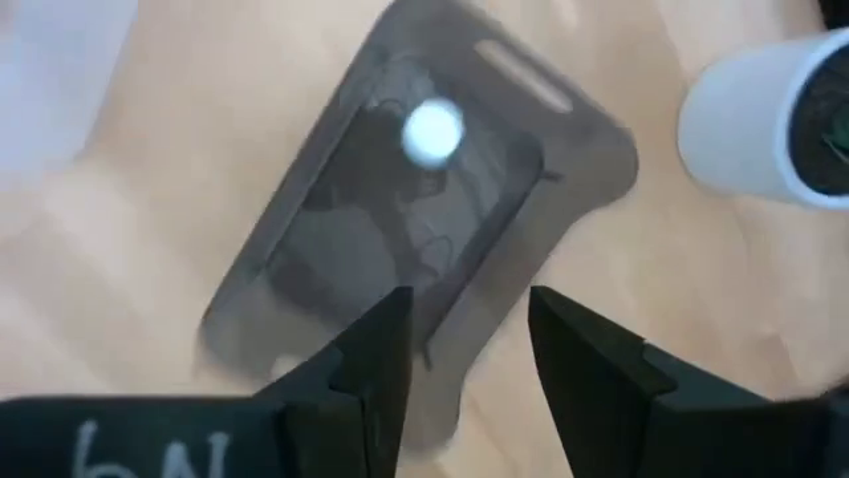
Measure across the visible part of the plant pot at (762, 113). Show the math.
True span ≈ 9.5 cm
Edges: (763, 47), (763, 195)
Span in pixels = 195 − 47 = 148 px
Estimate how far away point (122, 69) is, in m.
0.239
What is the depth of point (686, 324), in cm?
34.7
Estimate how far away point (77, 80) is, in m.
0.236
